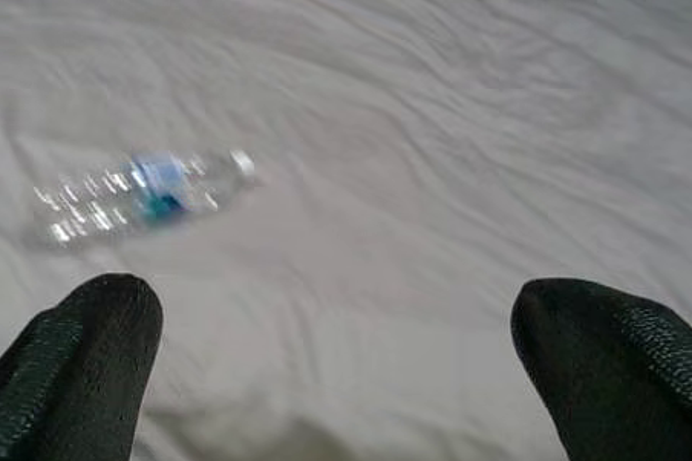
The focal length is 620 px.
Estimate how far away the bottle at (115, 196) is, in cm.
54.2
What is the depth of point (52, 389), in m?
0.065
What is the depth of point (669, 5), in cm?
98.7
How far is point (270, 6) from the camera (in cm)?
92.3
